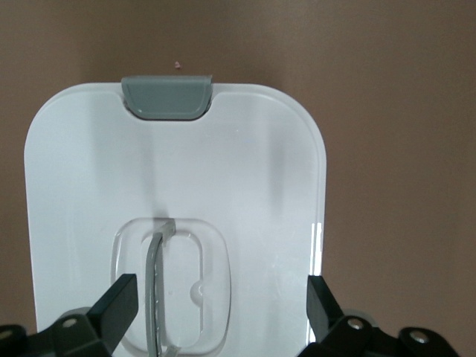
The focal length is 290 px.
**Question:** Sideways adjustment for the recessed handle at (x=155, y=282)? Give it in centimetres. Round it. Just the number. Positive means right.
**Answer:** -6

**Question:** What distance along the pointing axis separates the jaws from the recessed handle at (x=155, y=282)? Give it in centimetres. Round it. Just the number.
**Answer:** 6

